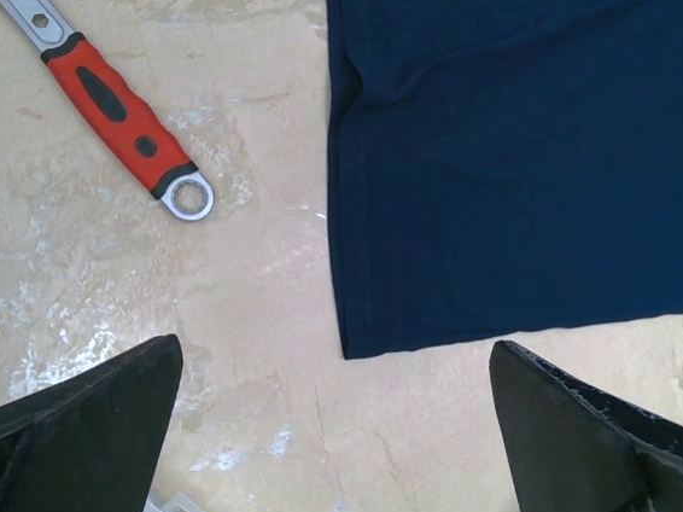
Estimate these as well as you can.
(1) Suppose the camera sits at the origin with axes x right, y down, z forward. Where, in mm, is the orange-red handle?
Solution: [-148, -89, 321]
